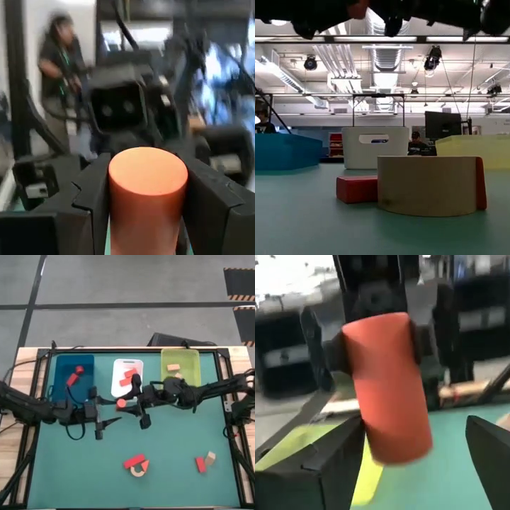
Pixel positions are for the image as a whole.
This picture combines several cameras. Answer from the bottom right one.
- Is the separation between the cylinder at (387, 390) and the tool tip below 1 cm?
- No
